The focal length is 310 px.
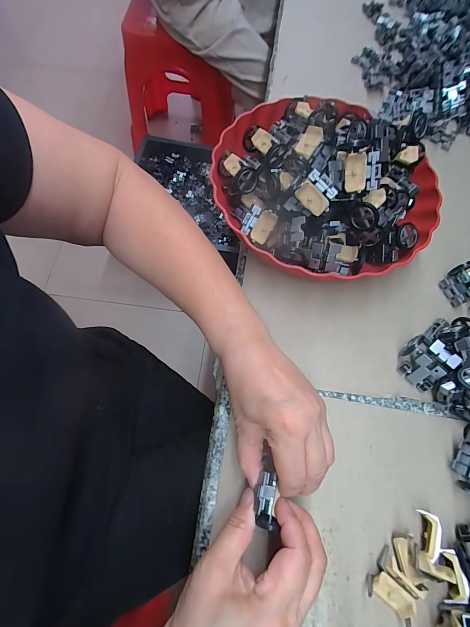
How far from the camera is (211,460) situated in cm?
27.3

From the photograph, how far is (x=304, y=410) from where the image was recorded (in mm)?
211

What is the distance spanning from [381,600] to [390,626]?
0.02 m

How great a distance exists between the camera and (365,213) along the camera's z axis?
11.46 inches

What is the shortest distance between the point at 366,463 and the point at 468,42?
1.926ft

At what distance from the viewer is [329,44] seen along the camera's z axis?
735 mm

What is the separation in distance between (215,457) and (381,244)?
0.27 metres

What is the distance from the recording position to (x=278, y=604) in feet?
0.59

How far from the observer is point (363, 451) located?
28.4 centimetres

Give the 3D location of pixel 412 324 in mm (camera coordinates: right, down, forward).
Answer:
(192, 12, 333)

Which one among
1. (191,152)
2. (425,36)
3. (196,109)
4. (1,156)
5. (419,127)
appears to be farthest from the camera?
(196,109)

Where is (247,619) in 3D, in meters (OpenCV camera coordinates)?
(0.007, 0.179, 0.180)

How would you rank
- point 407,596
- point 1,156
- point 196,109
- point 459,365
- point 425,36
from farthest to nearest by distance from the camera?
1. point 196,109
2. point 425,36
3. point 459,365
4. point 407,596
5. point 1,156

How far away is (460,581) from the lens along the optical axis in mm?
240

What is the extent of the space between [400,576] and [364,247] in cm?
28.5

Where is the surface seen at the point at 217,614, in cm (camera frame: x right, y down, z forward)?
(-1.0, 18.3, 18.7)

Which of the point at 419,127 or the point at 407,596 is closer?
the point at 407,596

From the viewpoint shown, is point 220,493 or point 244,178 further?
point 244,178

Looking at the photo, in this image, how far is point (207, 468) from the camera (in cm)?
27.2

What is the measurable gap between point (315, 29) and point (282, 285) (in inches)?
27.70

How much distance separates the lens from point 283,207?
0.31 m

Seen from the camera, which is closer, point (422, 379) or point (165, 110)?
point (422, 379)

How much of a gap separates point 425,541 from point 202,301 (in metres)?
0.27
